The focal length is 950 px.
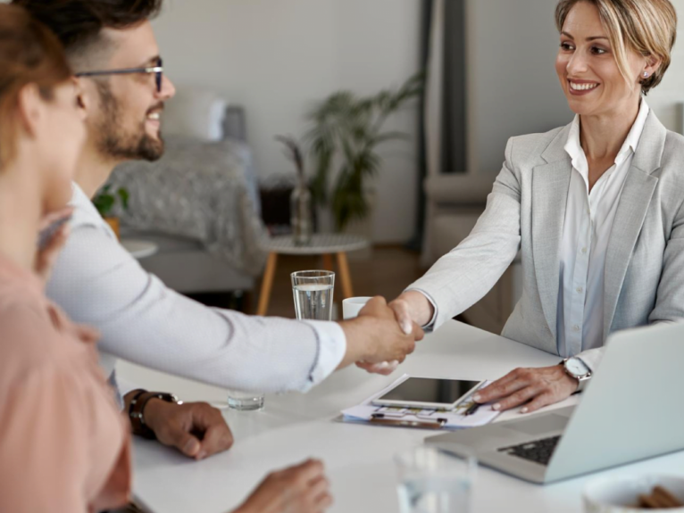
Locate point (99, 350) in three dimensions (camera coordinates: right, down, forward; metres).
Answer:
(-0.32, 0.12, 1.24)

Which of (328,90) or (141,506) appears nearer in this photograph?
(141,506)

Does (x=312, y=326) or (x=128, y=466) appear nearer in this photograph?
(x=128, y=466)

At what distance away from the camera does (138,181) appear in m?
5.25

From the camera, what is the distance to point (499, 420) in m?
1.34

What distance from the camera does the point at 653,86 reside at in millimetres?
2061

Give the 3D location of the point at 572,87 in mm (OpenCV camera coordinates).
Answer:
(483, -353, 1979)

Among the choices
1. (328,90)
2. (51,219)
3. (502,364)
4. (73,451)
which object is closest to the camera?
(73,451)

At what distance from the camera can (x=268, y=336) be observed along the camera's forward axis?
1.24m

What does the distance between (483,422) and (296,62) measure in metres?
6.43

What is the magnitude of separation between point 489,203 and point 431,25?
5250 mm

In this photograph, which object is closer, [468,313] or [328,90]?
[468,313]

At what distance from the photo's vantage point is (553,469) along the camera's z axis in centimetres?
107

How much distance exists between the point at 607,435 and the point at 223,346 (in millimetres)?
476

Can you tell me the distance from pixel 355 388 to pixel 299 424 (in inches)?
7.7

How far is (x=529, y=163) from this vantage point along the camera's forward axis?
2031 mm

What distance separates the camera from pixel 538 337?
192 centimetres

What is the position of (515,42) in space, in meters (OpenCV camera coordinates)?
(0.95, -1.17, 5.15)

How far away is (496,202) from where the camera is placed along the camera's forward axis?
2.04m

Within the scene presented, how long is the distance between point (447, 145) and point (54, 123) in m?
5.57

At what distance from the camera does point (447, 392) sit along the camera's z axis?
1461 mm

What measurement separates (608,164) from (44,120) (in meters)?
1.36

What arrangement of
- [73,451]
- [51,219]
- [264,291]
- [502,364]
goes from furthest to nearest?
[264,291] > [502,364] > [51,219] > [73,451]
